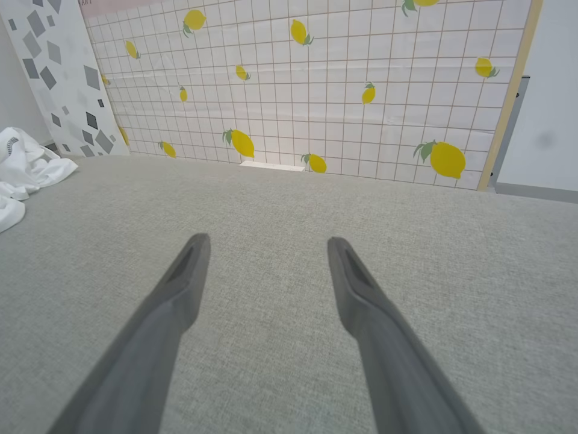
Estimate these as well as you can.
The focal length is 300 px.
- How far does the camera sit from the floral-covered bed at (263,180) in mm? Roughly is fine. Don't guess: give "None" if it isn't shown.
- None
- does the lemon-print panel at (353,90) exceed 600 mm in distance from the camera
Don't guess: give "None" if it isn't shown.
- Yes
